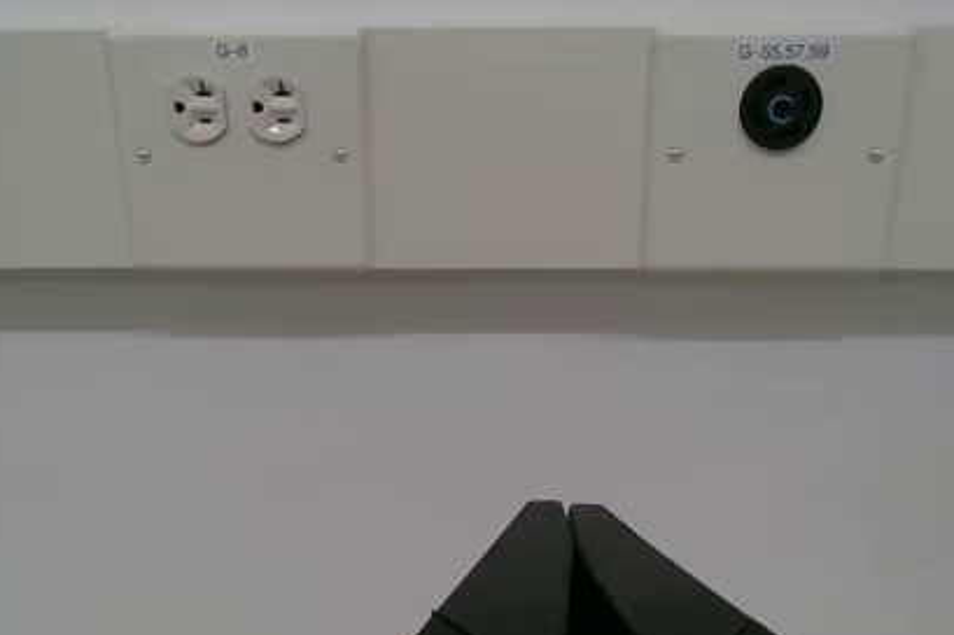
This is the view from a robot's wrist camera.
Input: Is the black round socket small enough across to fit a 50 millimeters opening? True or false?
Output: true
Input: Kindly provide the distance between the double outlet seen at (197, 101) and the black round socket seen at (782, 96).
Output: 248 millimeters
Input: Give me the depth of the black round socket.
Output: 382 millimeters.
